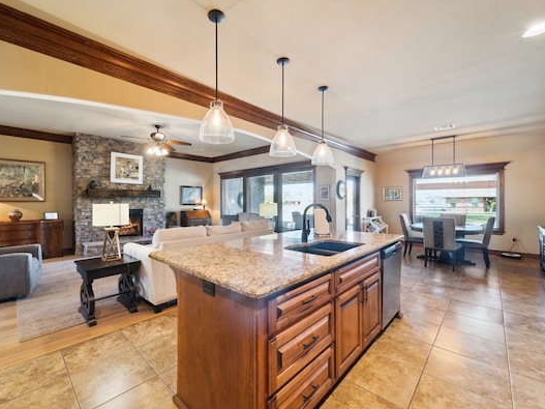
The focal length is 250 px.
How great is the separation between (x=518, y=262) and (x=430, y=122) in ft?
11.8

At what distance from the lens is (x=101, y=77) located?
233cm

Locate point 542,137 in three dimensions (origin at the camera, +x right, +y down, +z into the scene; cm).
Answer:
(579, -145, 589)

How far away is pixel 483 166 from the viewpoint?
656 cm

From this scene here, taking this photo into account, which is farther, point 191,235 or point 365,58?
point 191,235

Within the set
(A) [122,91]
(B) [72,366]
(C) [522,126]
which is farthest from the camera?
(C) [522,126]

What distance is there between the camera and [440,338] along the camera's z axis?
2.55m

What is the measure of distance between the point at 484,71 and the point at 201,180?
7611 mm

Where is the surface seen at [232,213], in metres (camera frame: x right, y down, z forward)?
(-1.44, 0.32, 8.55)

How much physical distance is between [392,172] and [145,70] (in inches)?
285

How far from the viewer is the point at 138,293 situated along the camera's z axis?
3.19 metres

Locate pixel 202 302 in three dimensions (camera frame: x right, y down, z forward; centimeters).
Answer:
(-42, 58, 143)

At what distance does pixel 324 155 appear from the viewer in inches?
128

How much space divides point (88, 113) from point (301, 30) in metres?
4.20

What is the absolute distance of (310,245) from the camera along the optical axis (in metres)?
2.39

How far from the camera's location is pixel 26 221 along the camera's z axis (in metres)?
5.14

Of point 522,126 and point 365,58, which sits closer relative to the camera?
point 365,58

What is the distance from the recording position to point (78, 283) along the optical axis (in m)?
3.82

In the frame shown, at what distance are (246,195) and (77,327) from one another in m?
5.89

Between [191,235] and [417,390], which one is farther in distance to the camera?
[191,235]

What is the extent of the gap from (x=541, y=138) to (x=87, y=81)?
27.5 feet

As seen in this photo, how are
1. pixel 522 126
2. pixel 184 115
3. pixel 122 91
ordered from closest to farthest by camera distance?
pixel 122 91 → pixel 184 115 → pixel 522 126

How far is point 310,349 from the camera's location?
59.1 inches
